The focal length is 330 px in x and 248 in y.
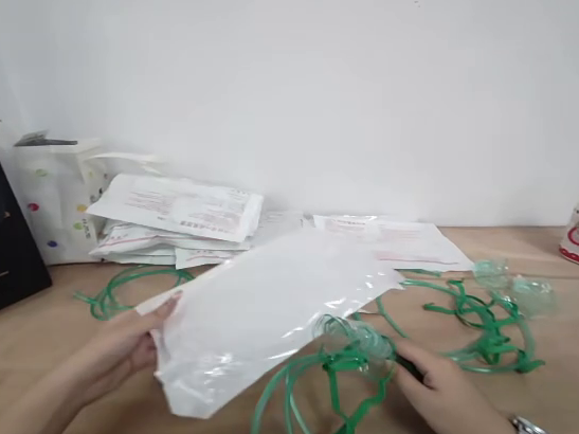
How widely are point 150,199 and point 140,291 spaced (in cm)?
17.7

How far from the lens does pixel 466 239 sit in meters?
0.66

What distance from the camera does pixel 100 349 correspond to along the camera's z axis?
12.39 inches

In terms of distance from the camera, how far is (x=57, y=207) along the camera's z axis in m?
0.52

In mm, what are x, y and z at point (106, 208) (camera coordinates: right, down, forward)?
(-283, -20, 516)

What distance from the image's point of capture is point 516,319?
468mm

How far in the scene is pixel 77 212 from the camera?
0.53m

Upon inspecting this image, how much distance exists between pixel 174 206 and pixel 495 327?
18.59 inches

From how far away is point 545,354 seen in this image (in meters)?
0.42

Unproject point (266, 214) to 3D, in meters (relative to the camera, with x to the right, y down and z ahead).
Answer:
(-0.044, -0.013, 0.649)

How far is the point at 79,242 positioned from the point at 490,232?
740 millimetres

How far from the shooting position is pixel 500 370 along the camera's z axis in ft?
1.37

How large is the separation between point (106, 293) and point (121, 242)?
0.302ft

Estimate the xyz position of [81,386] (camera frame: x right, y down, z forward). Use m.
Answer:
(-0.165, 0.171, 0.305)

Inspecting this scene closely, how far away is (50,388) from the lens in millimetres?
296

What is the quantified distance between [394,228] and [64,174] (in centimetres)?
58.6

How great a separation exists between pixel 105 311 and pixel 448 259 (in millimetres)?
520

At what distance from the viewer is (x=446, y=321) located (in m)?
0.47
